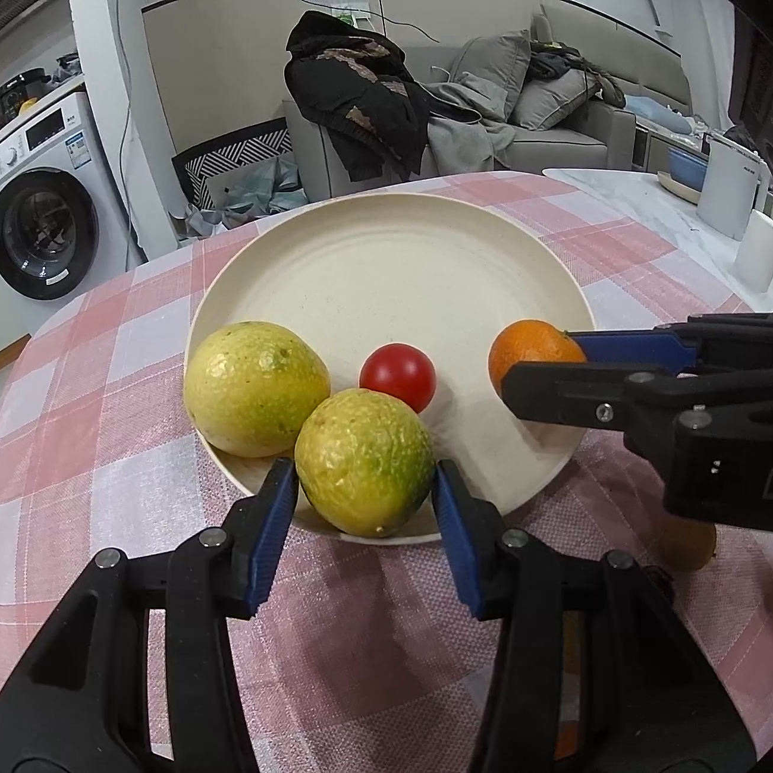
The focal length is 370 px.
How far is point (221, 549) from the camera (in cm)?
7.1
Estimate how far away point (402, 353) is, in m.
0.150
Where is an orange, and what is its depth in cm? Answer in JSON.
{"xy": [528, 339], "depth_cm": 11.8}
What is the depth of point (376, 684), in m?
0.091
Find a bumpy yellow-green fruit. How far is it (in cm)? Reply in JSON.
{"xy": [254, 382], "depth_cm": 11.6}
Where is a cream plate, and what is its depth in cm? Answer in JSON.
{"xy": [356, 275], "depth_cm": 21.0}
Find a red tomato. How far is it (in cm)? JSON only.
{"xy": [399, 371], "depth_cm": 14.4}
